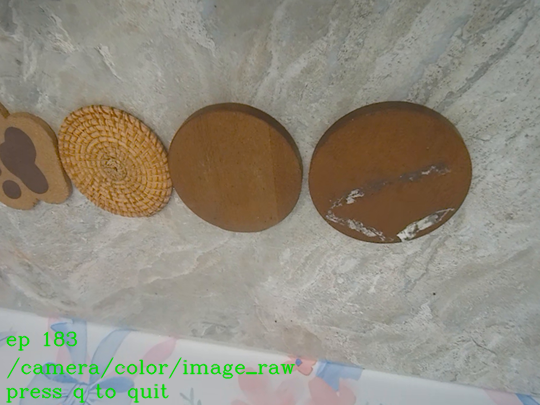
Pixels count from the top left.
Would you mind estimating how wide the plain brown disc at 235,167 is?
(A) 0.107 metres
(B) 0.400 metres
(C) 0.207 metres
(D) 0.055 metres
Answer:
A
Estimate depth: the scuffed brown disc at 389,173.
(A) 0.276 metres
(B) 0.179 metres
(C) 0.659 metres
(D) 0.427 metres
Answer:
A
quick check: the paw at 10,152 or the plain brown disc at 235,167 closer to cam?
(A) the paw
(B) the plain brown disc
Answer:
B
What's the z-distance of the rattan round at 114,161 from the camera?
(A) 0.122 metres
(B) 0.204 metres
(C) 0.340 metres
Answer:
C
